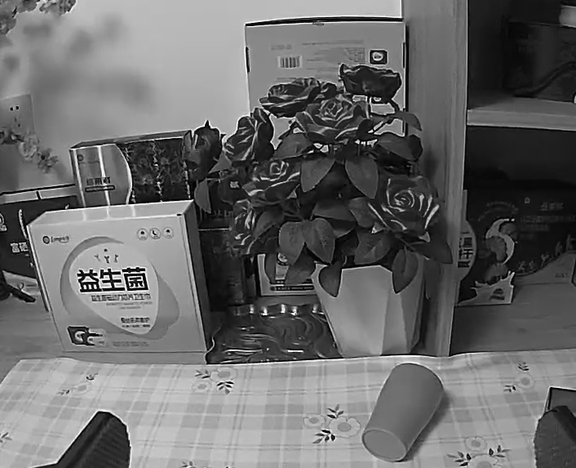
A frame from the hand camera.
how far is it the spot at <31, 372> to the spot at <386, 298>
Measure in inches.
22.0 in
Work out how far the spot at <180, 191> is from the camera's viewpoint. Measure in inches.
31.8 in
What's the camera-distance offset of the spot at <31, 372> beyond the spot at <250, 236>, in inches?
3.7 in
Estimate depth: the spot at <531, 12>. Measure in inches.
29.6 in
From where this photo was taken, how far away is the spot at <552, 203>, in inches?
33.5 in
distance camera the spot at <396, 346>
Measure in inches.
26.9 in
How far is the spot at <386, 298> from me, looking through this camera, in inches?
25.0 in
